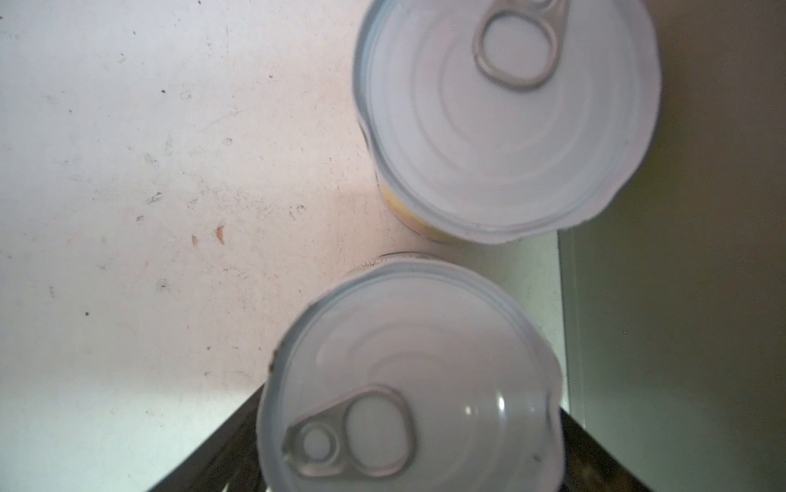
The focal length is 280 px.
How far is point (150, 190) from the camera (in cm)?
13.1
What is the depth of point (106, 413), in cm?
12.9
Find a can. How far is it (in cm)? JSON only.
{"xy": [506, 96], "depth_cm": 6.8}
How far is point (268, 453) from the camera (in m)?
0.064
